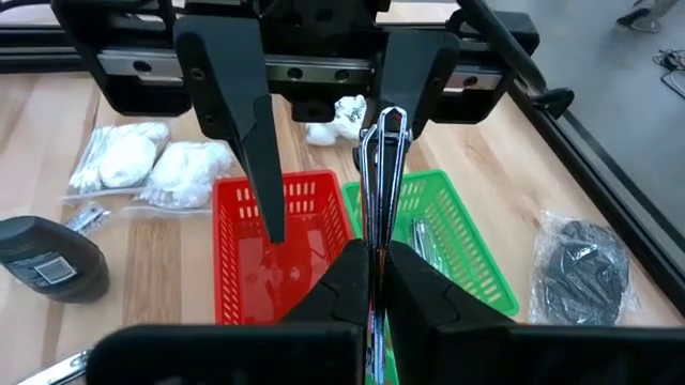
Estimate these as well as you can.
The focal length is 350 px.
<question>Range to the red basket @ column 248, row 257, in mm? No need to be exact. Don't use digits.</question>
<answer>three hundred thirty-three millimetres</answer>
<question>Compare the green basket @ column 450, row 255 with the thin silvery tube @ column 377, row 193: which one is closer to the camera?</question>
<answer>the thin silvery tube</answer>
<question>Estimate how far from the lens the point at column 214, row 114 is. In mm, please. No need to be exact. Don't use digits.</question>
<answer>one hundred forty-five millimetres</answer>
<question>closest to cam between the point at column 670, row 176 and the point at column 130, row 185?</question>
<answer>the point at column 130, row 185</answer>
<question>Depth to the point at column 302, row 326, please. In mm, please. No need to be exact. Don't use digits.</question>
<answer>thirty-five millimetres</answer>
